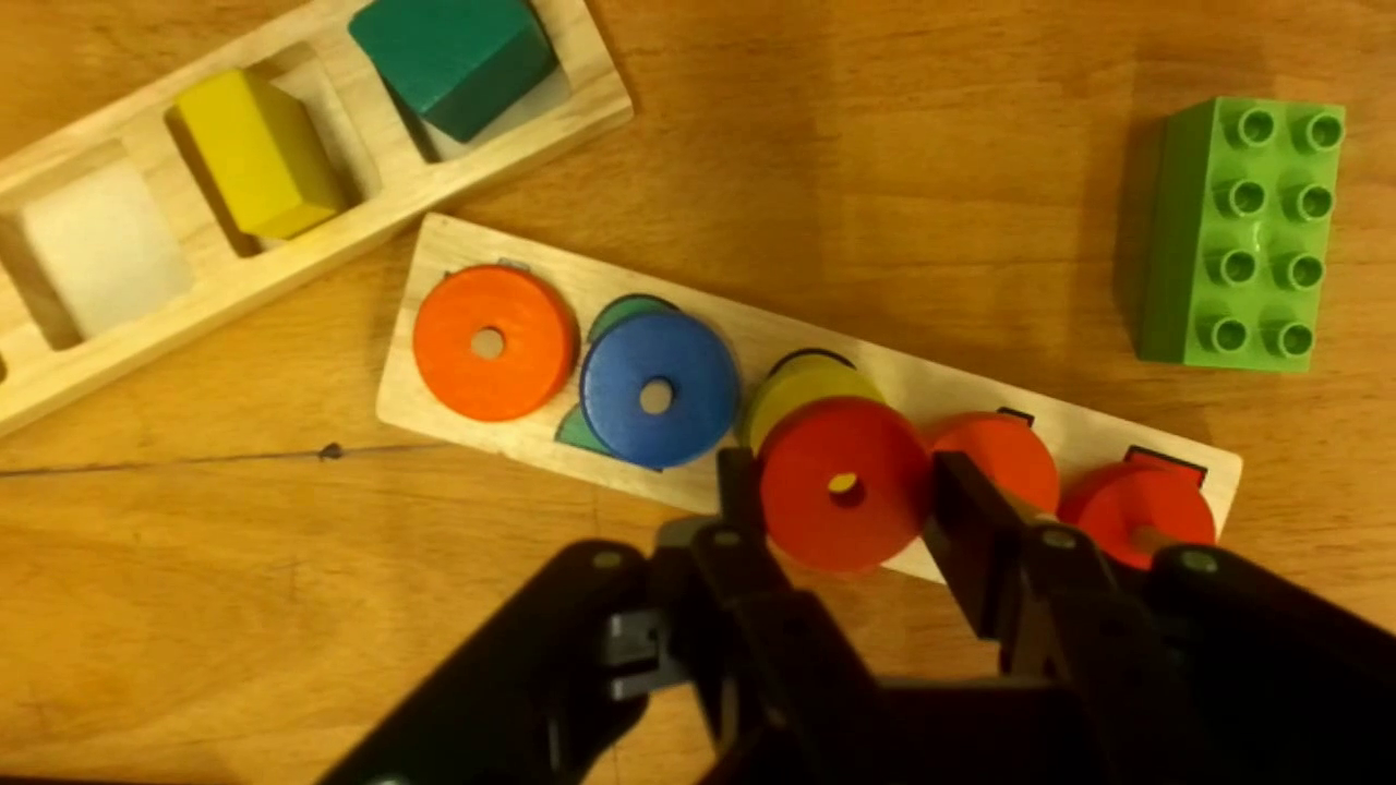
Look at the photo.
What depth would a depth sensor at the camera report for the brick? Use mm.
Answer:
191 millimeters, roughly.
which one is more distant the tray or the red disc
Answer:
The tray is further away.
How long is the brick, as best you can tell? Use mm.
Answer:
Somewhere around 63 millimeters.
